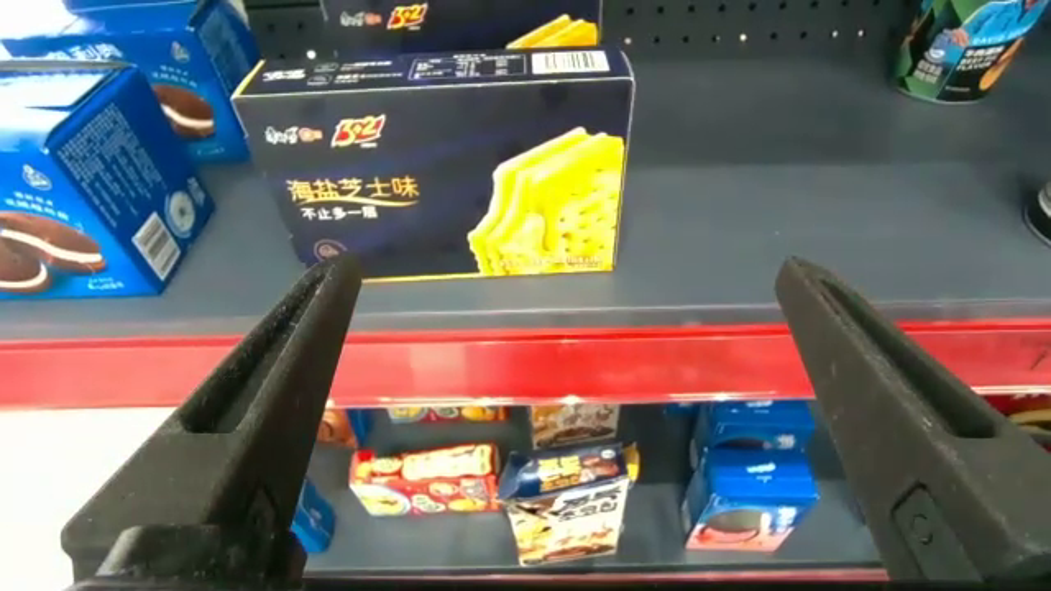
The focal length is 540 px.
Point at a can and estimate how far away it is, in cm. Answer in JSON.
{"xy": [964, 35], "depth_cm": 36.4}
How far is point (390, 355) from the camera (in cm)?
27.3
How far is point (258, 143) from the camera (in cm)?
23.4
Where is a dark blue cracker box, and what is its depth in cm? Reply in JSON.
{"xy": [104, 196], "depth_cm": 25.5}
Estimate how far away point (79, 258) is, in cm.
27.0
